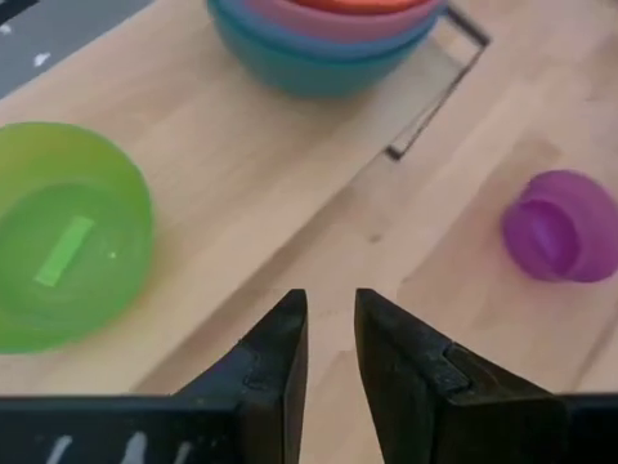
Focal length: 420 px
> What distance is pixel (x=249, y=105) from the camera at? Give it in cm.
28.6cm.
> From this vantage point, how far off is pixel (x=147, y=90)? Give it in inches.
10.9in, roughly.
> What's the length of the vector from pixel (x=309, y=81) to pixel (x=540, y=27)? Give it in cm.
~48.3cm
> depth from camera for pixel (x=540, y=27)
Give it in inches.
Roughly 22.0in from the viewpoint.
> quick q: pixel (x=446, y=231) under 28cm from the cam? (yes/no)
no
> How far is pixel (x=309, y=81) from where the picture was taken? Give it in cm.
It's 23.6cm away.
